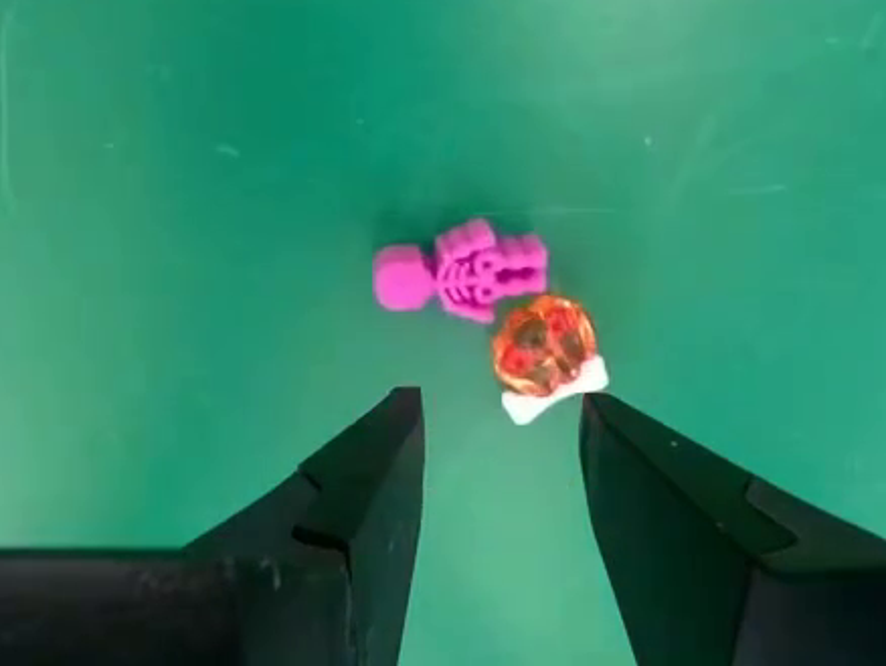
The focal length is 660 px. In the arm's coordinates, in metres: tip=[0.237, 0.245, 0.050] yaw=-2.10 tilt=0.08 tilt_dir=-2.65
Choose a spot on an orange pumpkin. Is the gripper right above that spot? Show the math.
Orange pumpkin: pixel (543, 341)
Going straight down, the gripper lands at: (492, 361)
Error right in the picture ~ 0.009 m
Error up in the picture ~ 0.006 m
Picture right, in the arm's axes = (cos(yaw), sin(yaw)) = (cos(-2.10), sin(-2.10)) = (-0.505, -0.863)
Picture up, in the arm's axes = (-sin(yaw), cos(yaw)) = (0.863, -0.505)
Move = error right * picture right + error up * picture up = 0.009 * (-0.505, -0.863) + 0.006 * (0.863, -0.505) = (0.001, -0.011) m
Goal = tip + move = (0.237, 0.245) + (0.001, -0.011) = (0.238, 0.234) m
Distance to move = sqrt(0.001**2 + (-0.011)**2) = 0.011 m
Lined up (within 0.02 m)? 0.011 < 0.02, so yes
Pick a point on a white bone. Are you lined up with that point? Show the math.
White bone: pixel (553, 395)
Going straight down, the gripper lands at: (492, 361)
Error right in the picture ~ 0.011 m
Error up in the picture ~ -0.005 m
Picture right, in the arm's axes = (cos(yaw), sin(yaw)) = (cos(-2.10), sin(-2.10)) = (-0.505, -0.863)
Picture up, in the arm's axes = (-sin(yaw), cos(yaw)) = (0.863, -0.505)
Move = error right * picture right + error up * picture up = 0.011 * (-0.505, -0.863) + (-0.005) * (0.863, -0.505) = (-0.010, -0.007) m
Goal = tip + move = (0.237, 0.245) + (-0.010, -0.007) = (0.227, 0.238) m
Distance to move = sqrt((-0.010)**2 + (-0.007)**2) = 0.012 m
Lined up (within 0.02 m)? 0.012 < 0.02, so yes
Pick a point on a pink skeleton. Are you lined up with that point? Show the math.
Pink skeleton: pixel (458, 272)
Going straight down, the gripper lands at: (492, 361)
Error right in the picture ~ -0.007 m
Error up in the picture ~ 0.018 m
Picture right, in the arm's axes = (cos(yaw), sin(yaw)) = (cos(-2.10), sin(-2.10)) = (-0.505, -0.863)
Picture up, in the arm's axes = (-sin(yaw), cos(yaw)) = (0.863, -0.505)
Move = error right * picture right + error up * picture up = -0.007 * (-0.505, -0.863) + 0.018 * (0.863, -0.505) = (0.019, -0.003) m
Goal = tip + move = (0.237, 0.245) + (0.019, -0.003) = (0.256, 0.242) m
Distance to move = sqrt(0.019**2 + (-0.003)**2) = 0.019 m
Lined up (within 0.02 m)? 0.019 < 0.02, so yes
